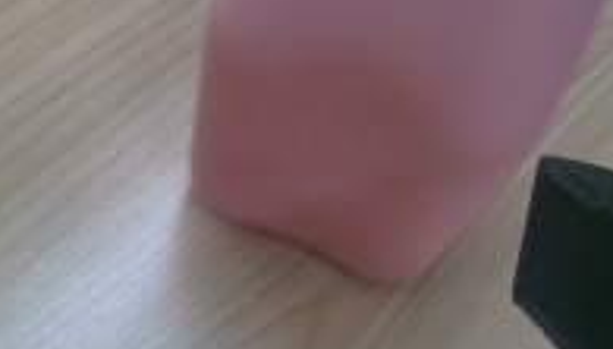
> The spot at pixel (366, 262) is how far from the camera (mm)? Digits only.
167
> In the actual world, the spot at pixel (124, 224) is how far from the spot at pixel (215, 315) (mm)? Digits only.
34
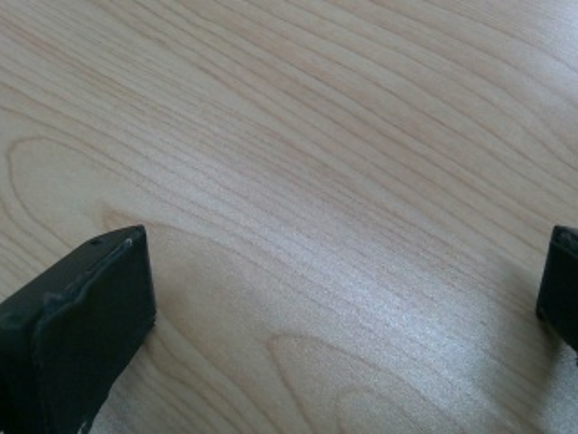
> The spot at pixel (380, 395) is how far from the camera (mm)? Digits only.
88
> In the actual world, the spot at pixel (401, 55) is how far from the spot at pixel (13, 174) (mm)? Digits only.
127
